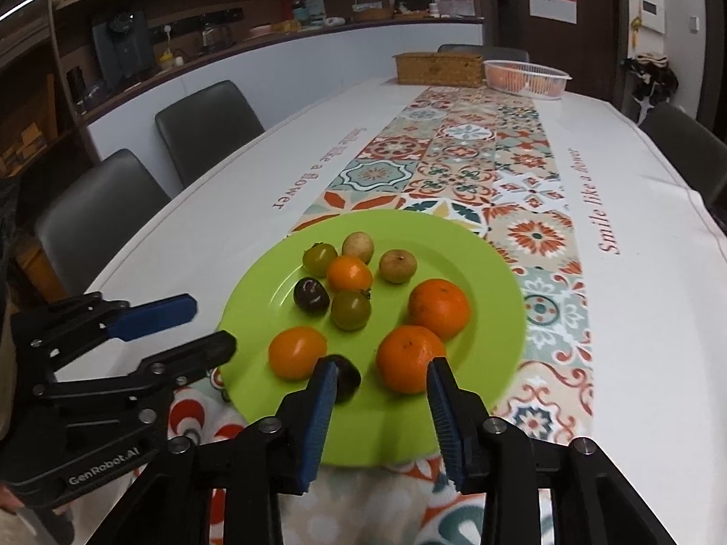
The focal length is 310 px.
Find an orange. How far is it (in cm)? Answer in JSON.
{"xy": [406, 352], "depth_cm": 16.3}
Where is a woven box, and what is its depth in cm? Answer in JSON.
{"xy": [459, 70], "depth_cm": 72.1}
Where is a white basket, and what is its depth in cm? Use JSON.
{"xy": [524, 79], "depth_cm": 62.8}
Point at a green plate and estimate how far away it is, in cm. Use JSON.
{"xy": [383, 425], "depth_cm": 15.7}
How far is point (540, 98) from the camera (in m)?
0.649
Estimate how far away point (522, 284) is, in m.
0.234
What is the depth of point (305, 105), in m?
1.400
